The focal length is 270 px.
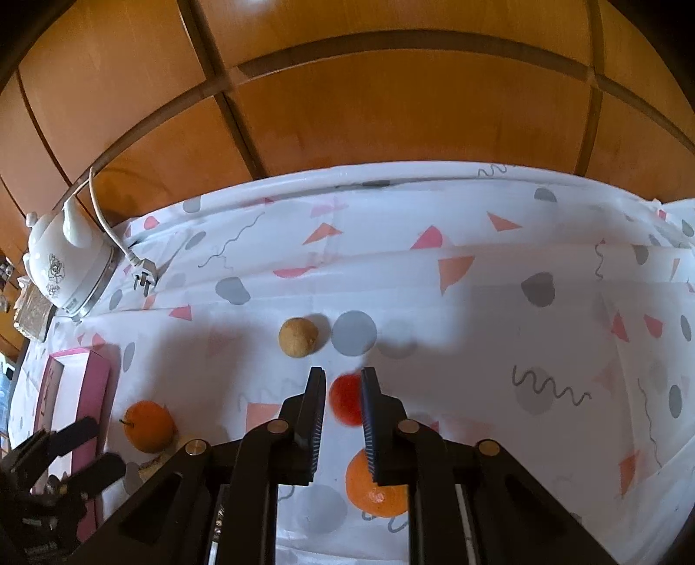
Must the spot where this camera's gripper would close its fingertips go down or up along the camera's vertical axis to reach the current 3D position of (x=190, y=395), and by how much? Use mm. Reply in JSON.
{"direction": "down", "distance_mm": 33}

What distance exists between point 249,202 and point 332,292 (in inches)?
6.67

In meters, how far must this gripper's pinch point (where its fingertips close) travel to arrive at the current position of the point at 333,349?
0.046

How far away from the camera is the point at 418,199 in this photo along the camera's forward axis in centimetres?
23.2

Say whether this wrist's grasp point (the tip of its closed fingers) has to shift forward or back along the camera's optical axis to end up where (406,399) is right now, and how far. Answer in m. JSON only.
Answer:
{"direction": "forward", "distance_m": 0.019}

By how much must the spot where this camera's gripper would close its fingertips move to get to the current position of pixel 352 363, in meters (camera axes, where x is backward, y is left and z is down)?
(-0.038, -0.006, 0.002)

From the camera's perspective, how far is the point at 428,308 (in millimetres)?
174

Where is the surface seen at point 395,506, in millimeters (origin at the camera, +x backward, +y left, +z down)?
(-96, -25, 95)

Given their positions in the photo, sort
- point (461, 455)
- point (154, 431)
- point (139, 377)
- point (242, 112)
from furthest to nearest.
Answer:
point (242, 112)
point (139, 377)
point (154, 431)
point (461, 455)

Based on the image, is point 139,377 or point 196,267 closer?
point 139,377

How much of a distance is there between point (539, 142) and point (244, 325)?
1.111 ft

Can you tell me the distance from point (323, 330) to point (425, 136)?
8.21 inches

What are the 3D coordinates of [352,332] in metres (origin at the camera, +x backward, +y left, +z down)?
(-0.178, -0.007, 0.019)

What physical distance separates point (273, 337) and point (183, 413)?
0.094 m

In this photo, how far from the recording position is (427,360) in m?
0.159

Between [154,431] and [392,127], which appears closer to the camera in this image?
[154,431]

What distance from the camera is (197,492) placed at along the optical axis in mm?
46

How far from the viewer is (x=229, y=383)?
6.81 inches

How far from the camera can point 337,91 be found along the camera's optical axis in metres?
0.190

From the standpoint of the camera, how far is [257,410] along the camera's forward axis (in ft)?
0.522

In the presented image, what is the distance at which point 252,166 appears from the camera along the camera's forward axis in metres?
0.269

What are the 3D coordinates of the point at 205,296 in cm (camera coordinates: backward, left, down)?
(-21.0, 11.8, -0.6)

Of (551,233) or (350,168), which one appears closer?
(551,233)

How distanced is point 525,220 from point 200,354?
1.010ft

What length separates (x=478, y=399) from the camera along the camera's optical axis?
13.8cm

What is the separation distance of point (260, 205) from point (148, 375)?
0.686 feet

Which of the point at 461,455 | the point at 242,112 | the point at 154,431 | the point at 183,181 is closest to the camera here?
the point at 461,455
